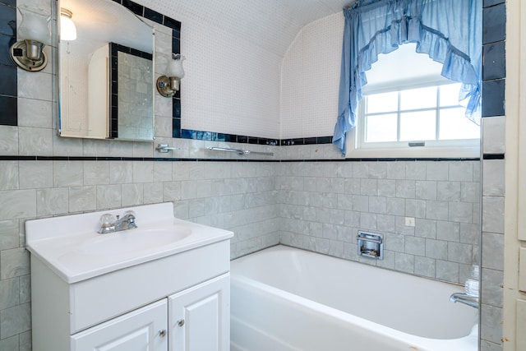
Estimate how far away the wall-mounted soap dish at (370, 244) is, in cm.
227.0
